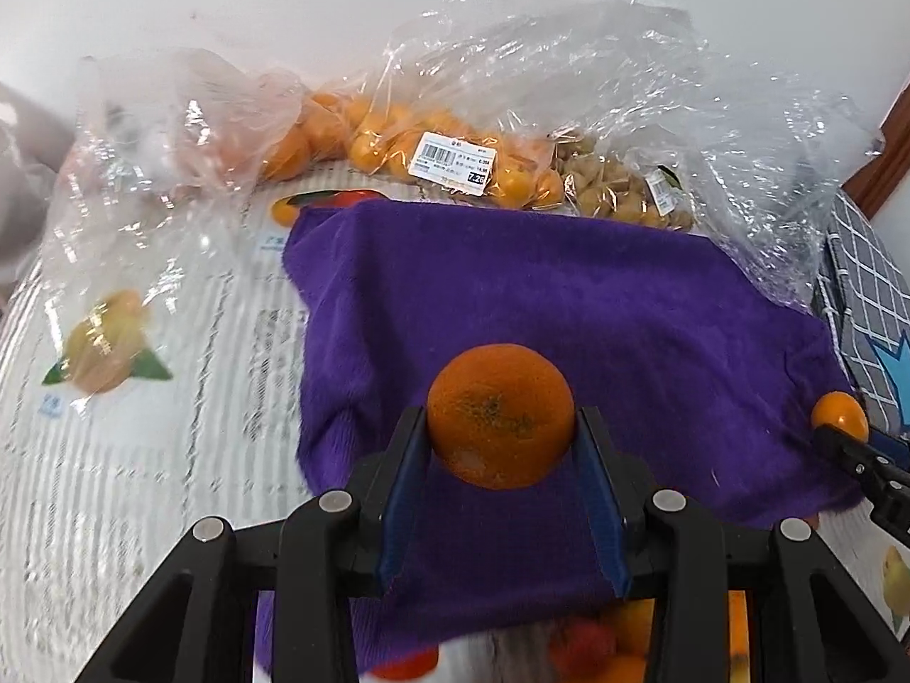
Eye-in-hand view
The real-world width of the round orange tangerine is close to 38 millimeters.
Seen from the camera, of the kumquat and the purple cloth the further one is the purple cloth.
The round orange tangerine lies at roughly 104 millimeters from the camera.
